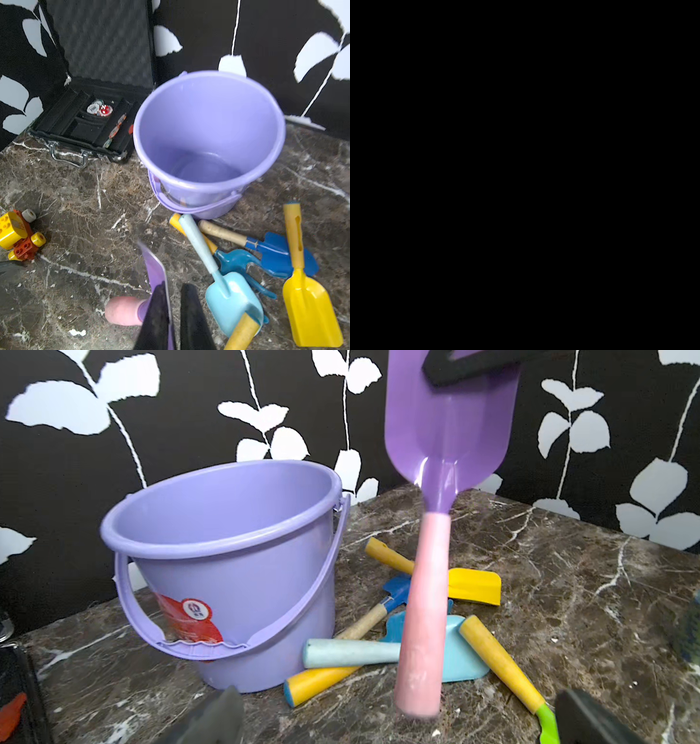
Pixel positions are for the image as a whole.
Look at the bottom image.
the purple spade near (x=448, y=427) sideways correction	right: 3.0 cm
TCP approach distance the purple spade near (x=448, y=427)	12.5 cm
